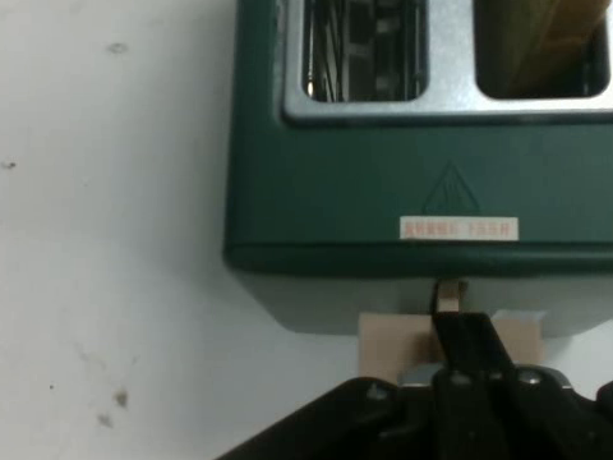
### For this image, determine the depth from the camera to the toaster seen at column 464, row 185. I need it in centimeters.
around 20.6 cm

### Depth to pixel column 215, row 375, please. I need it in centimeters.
around 37.7 cm

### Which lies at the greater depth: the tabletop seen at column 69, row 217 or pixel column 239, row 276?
the tabletop seen at column 69, row 217

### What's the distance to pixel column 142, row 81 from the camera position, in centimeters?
around 41.7 cm

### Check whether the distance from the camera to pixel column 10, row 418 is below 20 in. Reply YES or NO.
YES

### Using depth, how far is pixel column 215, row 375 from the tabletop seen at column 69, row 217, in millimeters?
around 112 mm

